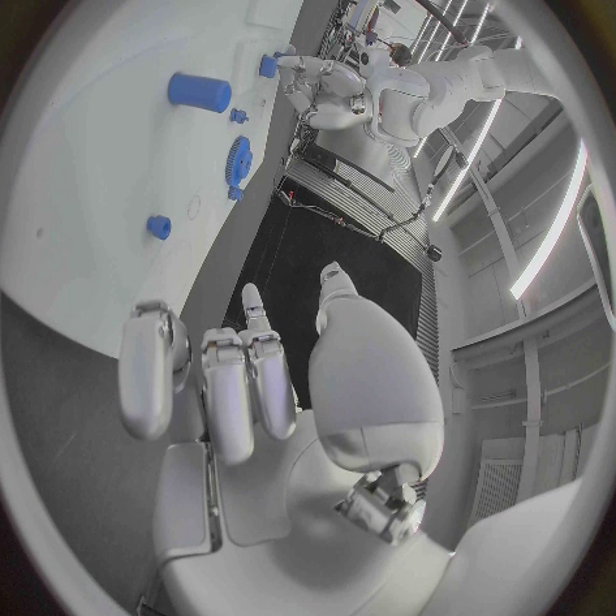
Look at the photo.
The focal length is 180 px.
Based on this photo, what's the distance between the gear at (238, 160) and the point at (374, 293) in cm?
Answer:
109.5 centimeters
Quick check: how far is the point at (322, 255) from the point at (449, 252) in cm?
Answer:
243.9 centimeters
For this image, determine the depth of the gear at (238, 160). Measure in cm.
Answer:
19.7 centimeters
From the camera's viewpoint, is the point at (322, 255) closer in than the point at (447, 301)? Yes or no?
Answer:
yes
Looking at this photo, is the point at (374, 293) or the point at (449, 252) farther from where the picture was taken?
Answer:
the point at (449, 252)
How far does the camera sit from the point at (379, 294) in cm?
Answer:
115.9 centimeters
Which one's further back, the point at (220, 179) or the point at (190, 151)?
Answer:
the point at (220, 179)
